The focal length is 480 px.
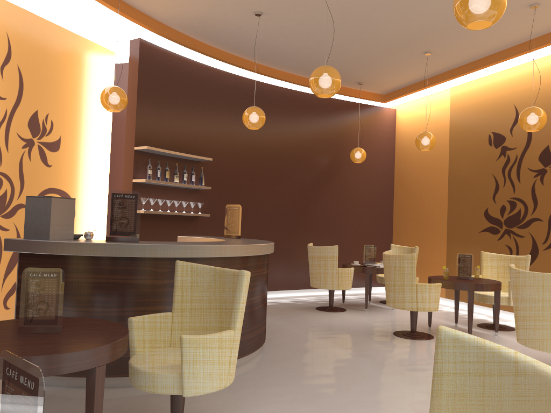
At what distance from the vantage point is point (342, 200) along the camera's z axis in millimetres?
9368

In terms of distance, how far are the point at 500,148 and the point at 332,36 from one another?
3227mm

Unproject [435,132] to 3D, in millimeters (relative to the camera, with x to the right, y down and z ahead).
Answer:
(2982, -1378, 8889)

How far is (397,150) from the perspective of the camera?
988cm

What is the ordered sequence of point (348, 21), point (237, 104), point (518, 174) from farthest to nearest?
1. point (237, 104)
2. point (518, 174)
3. point (348, 21)

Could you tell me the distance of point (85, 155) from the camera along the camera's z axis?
6.74m

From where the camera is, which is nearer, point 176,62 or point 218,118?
point 176,62

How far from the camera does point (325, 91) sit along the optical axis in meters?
4.35

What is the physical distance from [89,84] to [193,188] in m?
2.08

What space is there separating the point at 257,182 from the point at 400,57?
310cm

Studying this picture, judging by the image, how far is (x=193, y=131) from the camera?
7.43 m

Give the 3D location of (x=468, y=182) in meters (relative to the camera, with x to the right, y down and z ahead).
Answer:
(3.28, -0.41, 8.10)

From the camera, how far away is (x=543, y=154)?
22.5ft

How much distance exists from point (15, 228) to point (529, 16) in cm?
684

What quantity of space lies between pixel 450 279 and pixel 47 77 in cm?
577

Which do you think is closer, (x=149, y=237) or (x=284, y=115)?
(x=149, y=237)

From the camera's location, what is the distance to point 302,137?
352 inches

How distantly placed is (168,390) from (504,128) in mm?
6830

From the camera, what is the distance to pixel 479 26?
2914 millimetres

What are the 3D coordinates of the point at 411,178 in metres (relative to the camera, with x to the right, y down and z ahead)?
(2.69, -0.55, 9.45)

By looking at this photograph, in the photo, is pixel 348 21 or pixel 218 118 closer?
pixel 348 21

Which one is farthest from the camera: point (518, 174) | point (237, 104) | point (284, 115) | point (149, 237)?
point (284, 115)

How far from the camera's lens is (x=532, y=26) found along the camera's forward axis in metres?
5.66
